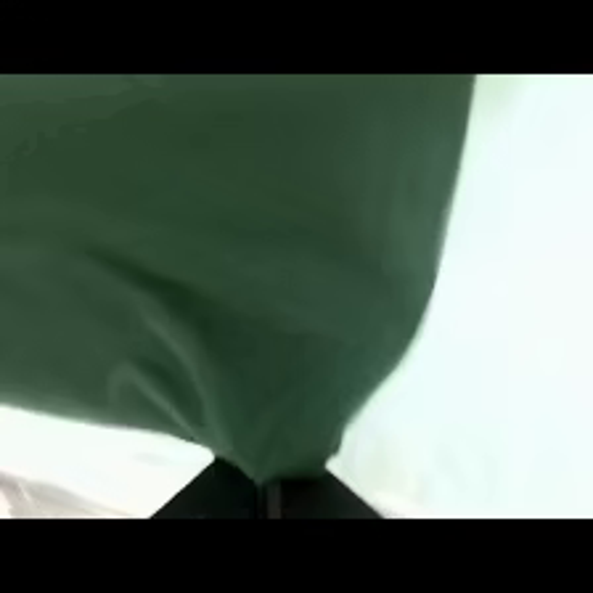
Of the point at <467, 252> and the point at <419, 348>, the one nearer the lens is the point at <467, 252>.
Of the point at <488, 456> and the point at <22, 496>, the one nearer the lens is the point at <488, 456>.
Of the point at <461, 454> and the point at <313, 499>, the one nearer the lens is the point at <313, 499>.
